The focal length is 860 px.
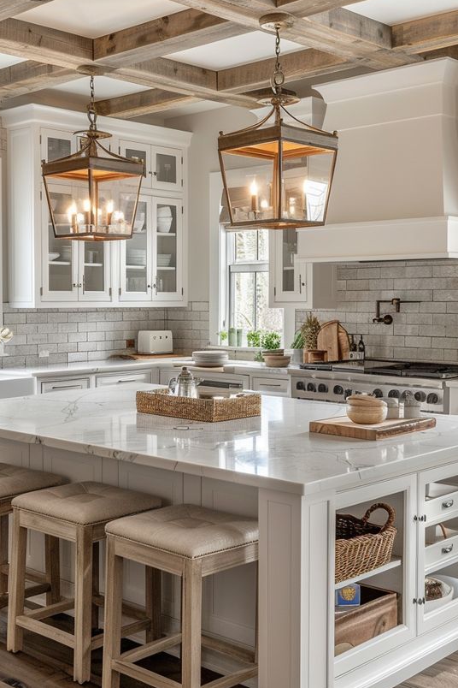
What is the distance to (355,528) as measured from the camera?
3.27 meters

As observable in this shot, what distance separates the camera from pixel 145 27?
4.59 meters

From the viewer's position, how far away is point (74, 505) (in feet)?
10.7

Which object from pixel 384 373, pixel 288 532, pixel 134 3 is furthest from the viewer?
pixel 384 373

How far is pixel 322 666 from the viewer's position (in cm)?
278

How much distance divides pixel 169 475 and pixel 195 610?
806mm

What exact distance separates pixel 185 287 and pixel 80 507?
174 inches

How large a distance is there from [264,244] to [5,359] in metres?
2.31

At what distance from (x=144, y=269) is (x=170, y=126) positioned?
4.62 ft

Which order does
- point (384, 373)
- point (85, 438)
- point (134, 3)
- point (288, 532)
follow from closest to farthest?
point (288, 532), point (85, 438), point (134, 3), point (384, 373)

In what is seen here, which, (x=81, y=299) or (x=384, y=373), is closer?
(x=384, y=373)

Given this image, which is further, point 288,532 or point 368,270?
point 368,270

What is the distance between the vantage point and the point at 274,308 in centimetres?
673

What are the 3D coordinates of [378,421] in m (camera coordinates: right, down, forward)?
(0.59, 0.31, 3.45)

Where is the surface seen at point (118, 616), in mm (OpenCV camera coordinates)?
(-394, 967, 3079)

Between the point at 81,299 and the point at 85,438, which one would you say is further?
the point at 81,299

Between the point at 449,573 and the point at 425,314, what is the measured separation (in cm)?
262

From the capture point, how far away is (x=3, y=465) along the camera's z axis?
157 inches

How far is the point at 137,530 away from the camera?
296 cm

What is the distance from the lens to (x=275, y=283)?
21.1 ft

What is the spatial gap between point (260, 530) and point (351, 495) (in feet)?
1.14

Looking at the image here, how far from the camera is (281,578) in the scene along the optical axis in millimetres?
2735

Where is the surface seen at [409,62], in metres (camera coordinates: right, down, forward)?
(1.09, -1.69, 5.15)
